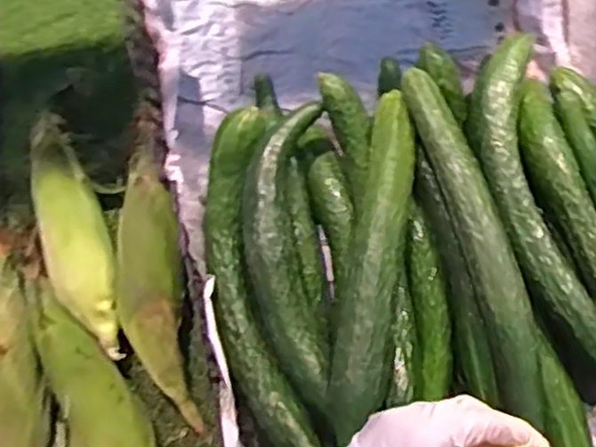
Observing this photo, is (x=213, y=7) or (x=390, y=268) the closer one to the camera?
(x=390, y=268)

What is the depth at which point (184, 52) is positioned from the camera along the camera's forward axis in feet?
2.685

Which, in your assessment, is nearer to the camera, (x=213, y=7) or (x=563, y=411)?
(x=563, y=411)

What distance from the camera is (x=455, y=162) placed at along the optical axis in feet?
2.123

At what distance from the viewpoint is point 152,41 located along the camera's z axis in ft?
2.608

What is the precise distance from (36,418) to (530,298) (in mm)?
495

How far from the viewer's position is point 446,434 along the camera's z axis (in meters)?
0.360

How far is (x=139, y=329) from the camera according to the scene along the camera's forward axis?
2.429 ft

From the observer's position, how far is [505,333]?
1.940 ft

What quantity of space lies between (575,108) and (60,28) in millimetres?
583

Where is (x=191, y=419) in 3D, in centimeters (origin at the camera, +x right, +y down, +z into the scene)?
(-10.4, 20.5, 74.5)

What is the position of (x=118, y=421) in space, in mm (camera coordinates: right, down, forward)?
(-167, 196, 720)

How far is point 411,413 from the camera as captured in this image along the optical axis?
14.58 inches

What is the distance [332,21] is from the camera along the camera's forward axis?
0.829m

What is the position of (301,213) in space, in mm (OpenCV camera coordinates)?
(8, -8, 729)

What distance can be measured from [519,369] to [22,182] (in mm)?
555

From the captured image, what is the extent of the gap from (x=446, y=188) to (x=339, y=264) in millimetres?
143

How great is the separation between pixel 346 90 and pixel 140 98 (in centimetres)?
21.7

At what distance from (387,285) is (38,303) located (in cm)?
36.2

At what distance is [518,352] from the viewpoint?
587 millimetres
